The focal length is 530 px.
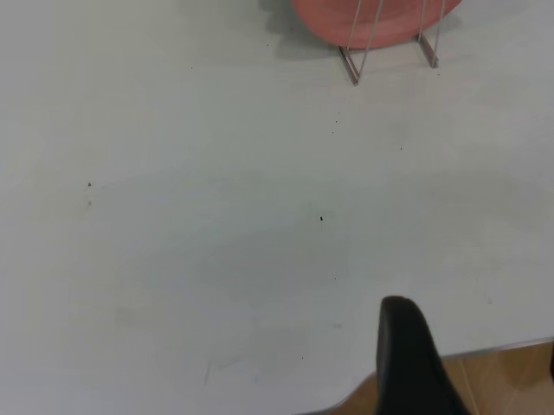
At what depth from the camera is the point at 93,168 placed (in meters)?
0.500

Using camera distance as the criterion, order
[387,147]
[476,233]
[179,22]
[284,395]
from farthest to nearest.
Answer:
[179,22] > [387,147] > [476,233] > [284,395]

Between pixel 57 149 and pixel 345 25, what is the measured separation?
1.008 feet

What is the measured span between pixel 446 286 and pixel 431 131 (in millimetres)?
155

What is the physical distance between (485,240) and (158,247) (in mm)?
281

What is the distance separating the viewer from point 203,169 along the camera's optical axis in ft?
1.628

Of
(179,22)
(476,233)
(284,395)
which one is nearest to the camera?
(284,395)

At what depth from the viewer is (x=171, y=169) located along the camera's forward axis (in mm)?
497

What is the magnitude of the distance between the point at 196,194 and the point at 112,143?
0.339 ft

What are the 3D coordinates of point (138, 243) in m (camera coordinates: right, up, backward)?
(-0.126, -0.026, -0.465)

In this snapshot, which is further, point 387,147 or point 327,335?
point 387,147

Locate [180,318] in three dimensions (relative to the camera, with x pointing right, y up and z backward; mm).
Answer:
(-83, -86, -433)

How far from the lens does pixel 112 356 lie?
422mm

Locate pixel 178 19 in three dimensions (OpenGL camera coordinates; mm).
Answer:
(-113, 212, -582)

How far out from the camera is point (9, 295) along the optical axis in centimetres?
44.7

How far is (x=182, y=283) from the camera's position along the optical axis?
0.447 metres

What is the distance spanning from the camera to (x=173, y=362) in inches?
16.47

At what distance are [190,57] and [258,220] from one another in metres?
0.205

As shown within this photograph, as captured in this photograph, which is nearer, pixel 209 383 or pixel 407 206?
pixel 209 383

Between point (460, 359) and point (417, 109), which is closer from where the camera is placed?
point (460, 359)

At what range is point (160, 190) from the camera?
48.8 cm

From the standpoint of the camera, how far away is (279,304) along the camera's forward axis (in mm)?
436

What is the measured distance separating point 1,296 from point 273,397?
0.794 ft
